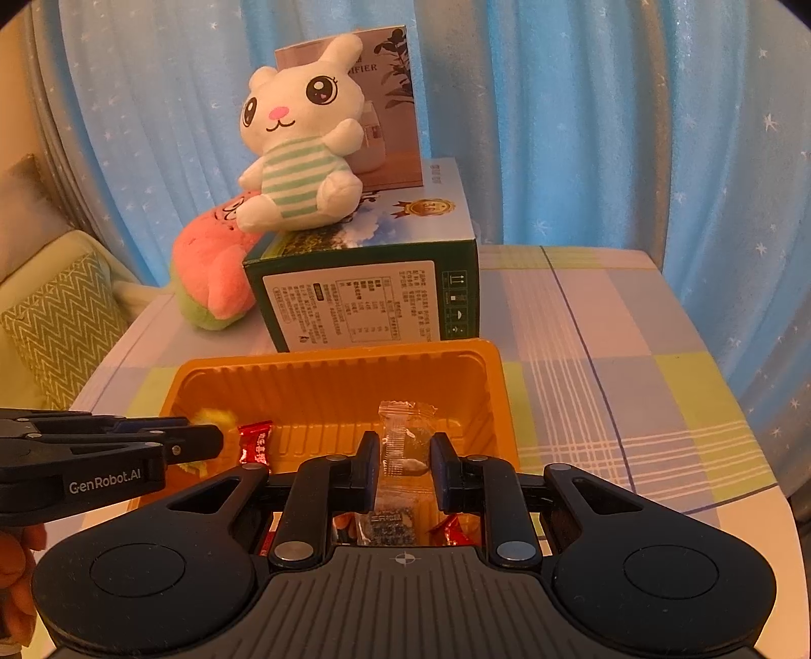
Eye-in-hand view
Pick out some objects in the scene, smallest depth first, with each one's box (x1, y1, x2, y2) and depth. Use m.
- red candy wrapper: [429, 514, 476, 546]; 0.220 m
- dark snack packet: [358, 507, 416, 546]; 0.226 m
- white bunny plush toy: [236, 34, 364, 233]; 0.259 m
- red candy wrapper: [238, 421, 273, 466]; 0.296 m
- green cardboard box: [244, 159, 479, 352]; 0.298 m
- orange plastic basket: [140, 339, 518, 504]; 0.302 m
- brown cardboard box: [276, 26, 423, 192]; 0.358 m
- pink plush toy: [170, 192, 262, 330]; 0.367 m

